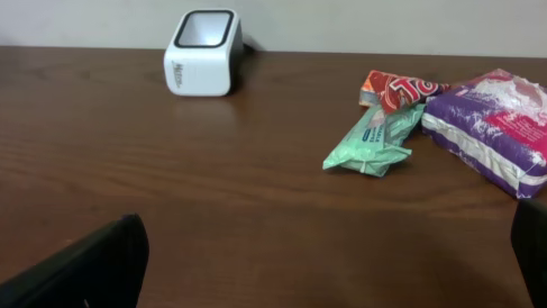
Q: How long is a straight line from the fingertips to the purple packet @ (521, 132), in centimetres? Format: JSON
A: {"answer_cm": 28.9}
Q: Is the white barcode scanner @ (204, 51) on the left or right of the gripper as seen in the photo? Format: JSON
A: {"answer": "left"}
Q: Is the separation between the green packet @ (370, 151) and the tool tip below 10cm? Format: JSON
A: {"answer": false}
